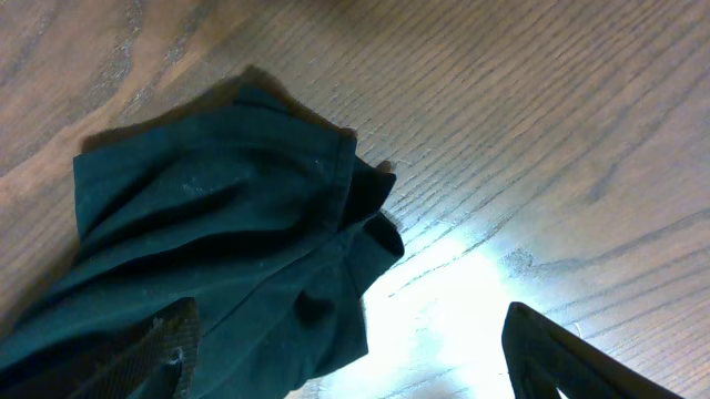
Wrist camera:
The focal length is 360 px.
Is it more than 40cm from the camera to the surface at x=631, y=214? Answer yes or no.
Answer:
no
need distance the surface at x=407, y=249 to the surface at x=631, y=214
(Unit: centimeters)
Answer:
~12.5cm
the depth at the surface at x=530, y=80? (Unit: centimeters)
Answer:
~17.3cm
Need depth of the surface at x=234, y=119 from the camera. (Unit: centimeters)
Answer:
~17.7cm
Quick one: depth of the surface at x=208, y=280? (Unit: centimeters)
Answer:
~19.4cm
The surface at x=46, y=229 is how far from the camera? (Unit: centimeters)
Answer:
~20.0cm
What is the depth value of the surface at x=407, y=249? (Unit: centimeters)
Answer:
~20.4cm
